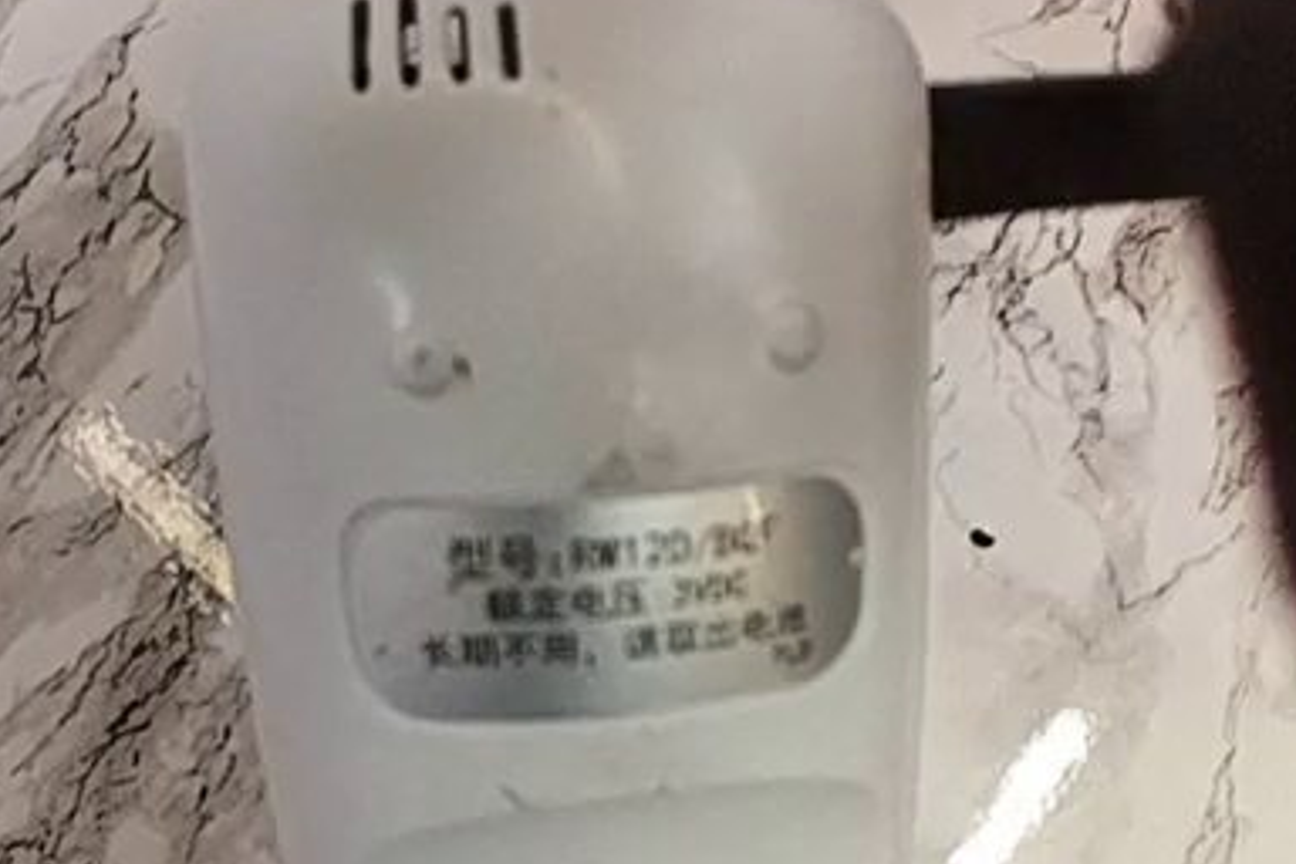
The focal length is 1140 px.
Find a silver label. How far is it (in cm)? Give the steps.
Location: (582, 605)
Edges: (353, 618), (858, 587)
Apparent span = √((858 − 353)² + (618 − 587)²) = 506 px
Physical span ≈ 2.6 cm
Distance = focal length × physical span ÷ apparent span = 1140 × 2.6 ÷ 506 = 5.9 cm
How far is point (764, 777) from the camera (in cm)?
5.8
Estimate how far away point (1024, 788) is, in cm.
19.5
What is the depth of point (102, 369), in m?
0.20
